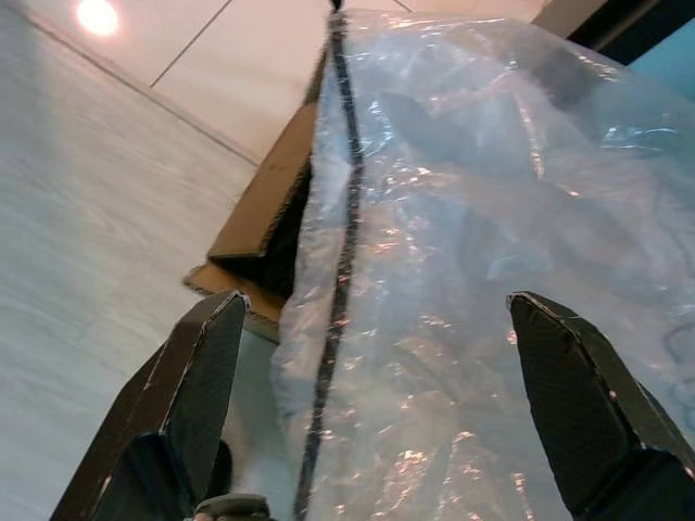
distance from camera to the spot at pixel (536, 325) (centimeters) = 10.0
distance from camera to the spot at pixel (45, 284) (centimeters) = 57.8
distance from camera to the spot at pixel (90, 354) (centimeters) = 56.8
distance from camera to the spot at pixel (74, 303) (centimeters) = 58.2
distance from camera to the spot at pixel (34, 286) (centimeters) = 57.4
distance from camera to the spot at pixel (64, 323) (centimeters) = 56.9
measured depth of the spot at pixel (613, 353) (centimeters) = 8.3
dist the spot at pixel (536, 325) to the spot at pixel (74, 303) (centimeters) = 63.2
